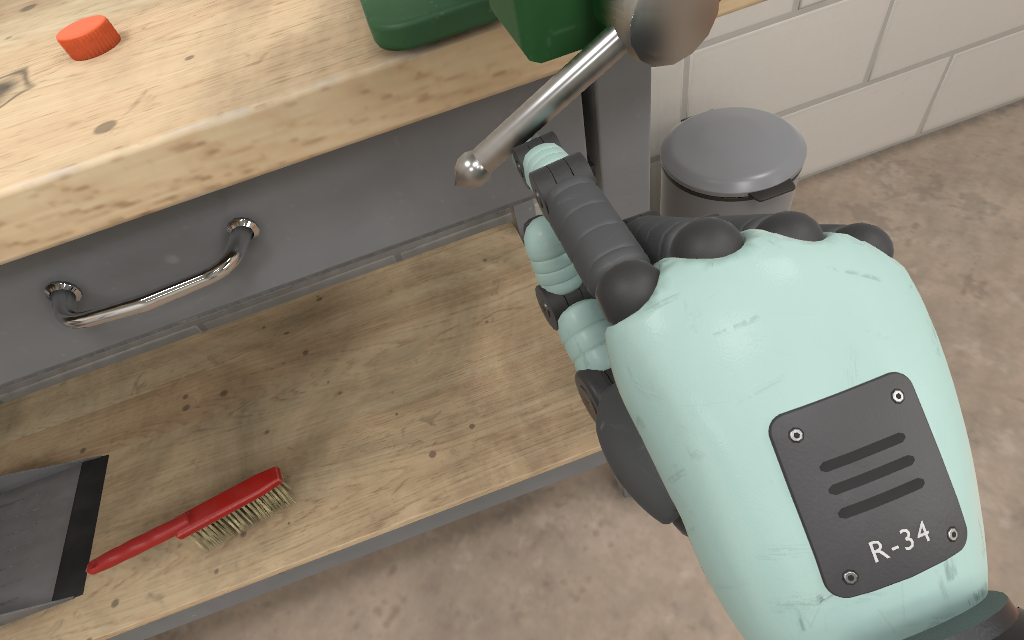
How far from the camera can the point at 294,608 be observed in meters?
1.009

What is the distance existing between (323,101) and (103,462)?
1000 millimetres

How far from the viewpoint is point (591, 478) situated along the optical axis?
1054 millimetres

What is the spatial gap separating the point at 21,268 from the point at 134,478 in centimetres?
73.7

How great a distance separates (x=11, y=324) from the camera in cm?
38.7

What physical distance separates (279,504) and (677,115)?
3.450 feet

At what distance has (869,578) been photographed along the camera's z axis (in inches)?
4.51

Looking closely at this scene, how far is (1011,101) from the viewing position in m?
1.458

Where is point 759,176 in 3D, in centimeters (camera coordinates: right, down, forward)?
(41.6, -24.1, 93.6)

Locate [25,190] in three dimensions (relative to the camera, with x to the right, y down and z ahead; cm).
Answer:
(-23.9, -6.4, 27.4)

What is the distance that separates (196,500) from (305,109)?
83.7 centimetres

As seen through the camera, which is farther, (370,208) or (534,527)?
(534,527)

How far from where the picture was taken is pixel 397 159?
0.384 meters

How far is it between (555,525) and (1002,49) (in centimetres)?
150.8

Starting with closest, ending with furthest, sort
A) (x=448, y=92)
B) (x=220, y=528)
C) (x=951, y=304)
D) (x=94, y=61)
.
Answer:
(x=448, y=92) → (x=94, y=61) → (x=220, y=528) → (x=951, y=304)

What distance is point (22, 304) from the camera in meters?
0.379

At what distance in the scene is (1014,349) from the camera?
105.6cm

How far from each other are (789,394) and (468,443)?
2.574ft

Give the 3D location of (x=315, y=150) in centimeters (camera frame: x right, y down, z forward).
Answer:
(-10.7, -9.2, 30.3)

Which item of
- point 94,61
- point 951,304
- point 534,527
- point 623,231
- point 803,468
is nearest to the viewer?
point 803,468

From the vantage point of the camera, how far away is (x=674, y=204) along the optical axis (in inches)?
41.22

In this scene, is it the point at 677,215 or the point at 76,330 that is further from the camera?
the point at 677,215

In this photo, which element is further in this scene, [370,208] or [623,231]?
[370,208]
